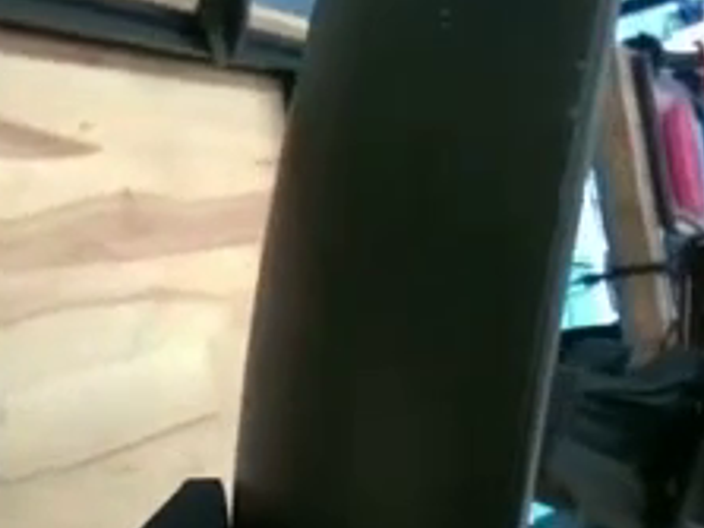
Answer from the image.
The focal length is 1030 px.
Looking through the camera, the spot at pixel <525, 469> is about 3 in away.
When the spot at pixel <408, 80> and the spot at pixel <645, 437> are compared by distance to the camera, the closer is the spot at pixel <408, 80>.
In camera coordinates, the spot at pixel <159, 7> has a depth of 19 in.
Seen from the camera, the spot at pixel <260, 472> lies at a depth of 3 in.
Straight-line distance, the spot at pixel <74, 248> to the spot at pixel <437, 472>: 14 in.
